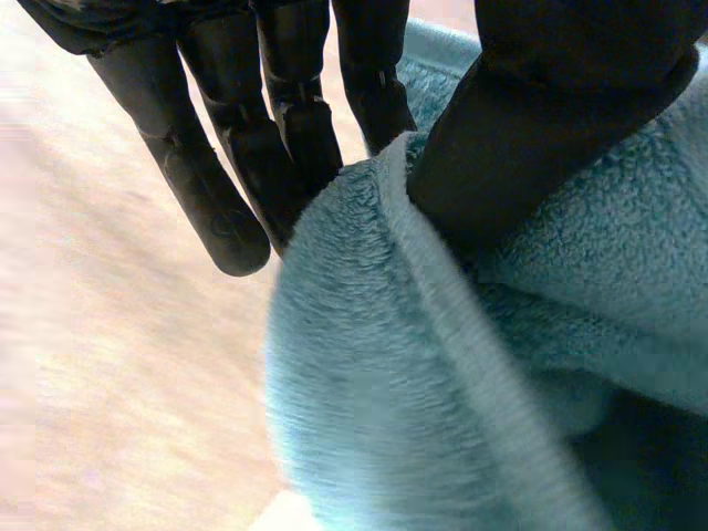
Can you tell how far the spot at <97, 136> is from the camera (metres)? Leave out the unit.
0.575
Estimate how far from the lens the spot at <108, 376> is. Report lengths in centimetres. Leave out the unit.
52.6
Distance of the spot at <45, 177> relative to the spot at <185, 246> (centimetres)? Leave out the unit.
18.6
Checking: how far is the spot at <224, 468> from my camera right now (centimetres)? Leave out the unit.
55.3
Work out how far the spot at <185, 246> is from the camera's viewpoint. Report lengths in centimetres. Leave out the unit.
59.1
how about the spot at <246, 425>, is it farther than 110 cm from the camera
Nope
